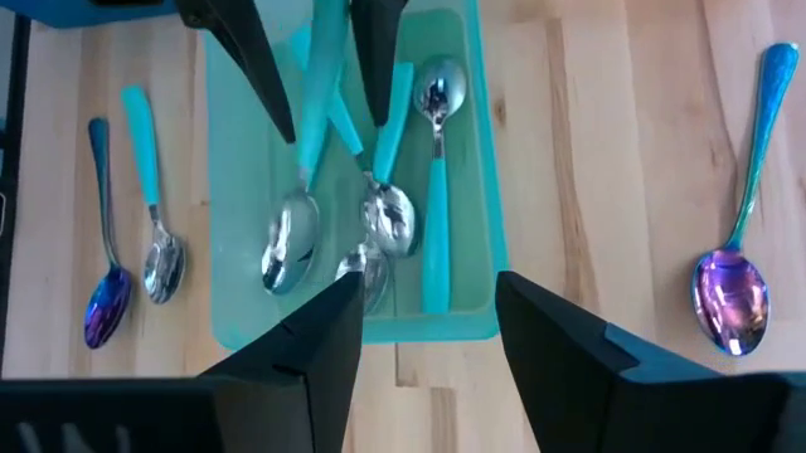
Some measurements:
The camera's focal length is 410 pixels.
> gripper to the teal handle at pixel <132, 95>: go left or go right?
left
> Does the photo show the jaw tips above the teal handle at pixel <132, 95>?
no
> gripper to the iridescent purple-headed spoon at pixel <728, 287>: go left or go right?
right
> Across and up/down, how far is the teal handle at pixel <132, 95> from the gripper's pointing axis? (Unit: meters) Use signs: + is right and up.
-0.251, 0.039
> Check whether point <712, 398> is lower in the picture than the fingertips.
yes
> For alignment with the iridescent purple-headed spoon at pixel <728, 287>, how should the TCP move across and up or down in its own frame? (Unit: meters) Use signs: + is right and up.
0.188, -0.065
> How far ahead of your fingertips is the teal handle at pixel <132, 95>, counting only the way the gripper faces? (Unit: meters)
0.284
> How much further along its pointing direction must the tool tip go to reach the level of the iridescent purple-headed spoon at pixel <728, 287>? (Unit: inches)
4.8
